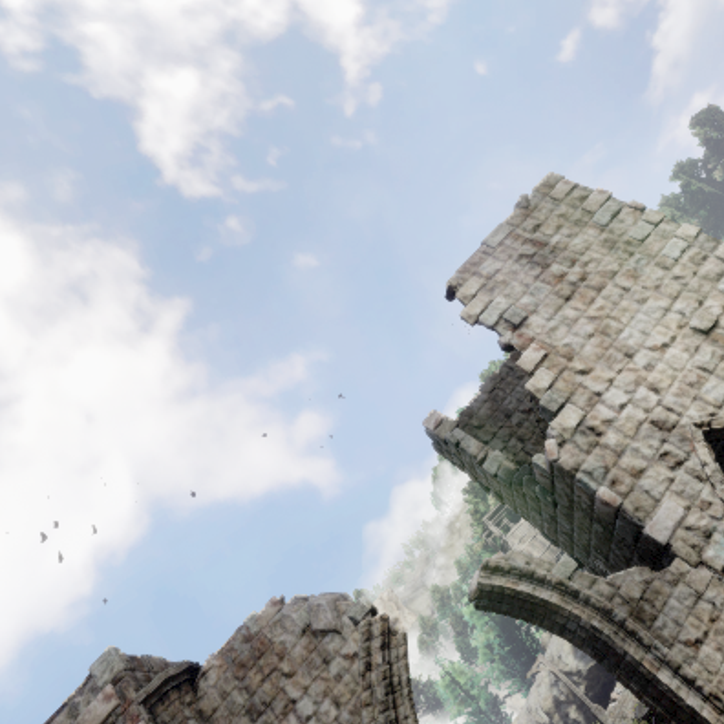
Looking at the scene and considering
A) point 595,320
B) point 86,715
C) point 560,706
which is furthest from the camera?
point 560,706

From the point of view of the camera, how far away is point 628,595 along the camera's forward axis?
30.1 feet

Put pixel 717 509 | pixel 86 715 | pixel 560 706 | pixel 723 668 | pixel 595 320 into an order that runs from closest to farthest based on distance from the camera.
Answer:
pixel 723 668
pixel 717 509
pixel 86 715
pixel 595 320
pixel 560 706

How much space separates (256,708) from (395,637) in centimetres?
235

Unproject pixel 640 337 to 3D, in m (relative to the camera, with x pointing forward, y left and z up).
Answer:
(10.97, -5.38, 0.54)

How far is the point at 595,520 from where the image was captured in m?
11.2

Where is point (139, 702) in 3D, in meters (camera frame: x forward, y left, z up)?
(10.17, 3.36, -5.11)

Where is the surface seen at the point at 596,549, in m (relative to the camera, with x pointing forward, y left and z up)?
(12.72, -4.97, -3.78)

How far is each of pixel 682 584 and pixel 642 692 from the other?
5.15 ft

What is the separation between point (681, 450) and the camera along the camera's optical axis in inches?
388

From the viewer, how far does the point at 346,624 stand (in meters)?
10.2

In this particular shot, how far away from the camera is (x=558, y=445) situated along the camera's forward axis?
34.4ft

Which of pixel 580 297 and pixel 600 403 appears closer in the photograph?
pixel 600 403

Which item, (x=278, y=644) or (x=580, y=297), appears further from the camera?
(x=580, y=297)

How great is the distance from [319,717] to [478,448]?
23.2 feet

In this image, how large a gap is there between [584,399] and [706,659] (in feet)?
13.4

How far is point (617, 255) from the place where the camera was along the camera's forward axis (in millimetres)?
11975

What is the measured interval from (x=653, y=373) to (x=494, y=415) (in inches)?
266

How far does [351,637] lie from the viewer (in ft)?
33.1

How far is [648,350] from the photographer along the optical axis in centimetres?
1081

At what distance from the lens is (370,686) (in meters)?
9.55

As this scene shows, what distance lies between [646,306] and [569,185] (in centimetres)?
371

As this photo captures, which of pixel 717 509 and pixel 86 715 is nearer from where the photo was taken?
pixel 717 509
